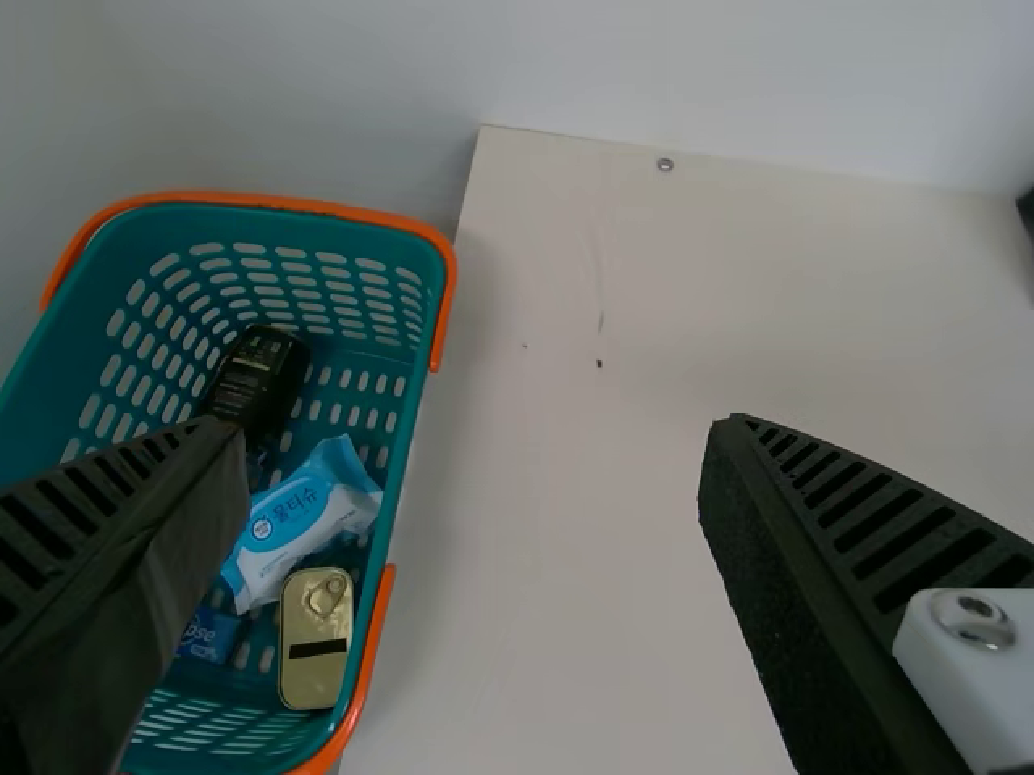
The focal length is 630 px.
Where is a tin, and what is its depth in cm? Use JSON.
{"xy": [315, 632], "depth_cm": 47.9}
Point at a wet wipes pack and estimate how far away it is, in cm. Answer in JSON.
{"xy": [299, 517], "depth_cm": 50.6}
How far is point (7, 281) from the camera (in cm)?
47.7
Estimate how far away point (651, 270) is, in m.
0.517
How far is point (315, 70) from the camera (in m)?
0.546
